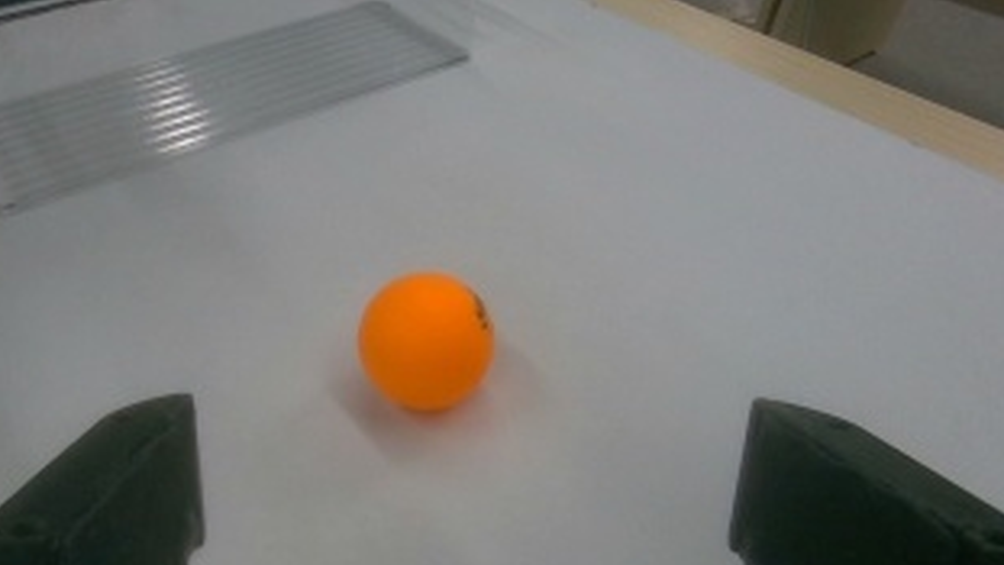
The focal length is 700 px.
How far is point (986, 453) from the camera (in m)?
0.214
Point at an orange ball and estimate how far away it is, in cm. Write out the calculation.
Location: (424, 343)
Endpoints: (359, 342), (492, 342)
Apparent size = 492 - 359 = 133 px
Real size ~ 3.8 cm
Depth = focal length * real size / apparent size = 700 * 3.8 / 133 = 20.0 cm
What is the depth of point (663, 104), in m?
0.347
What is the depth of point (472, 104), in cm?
34.4
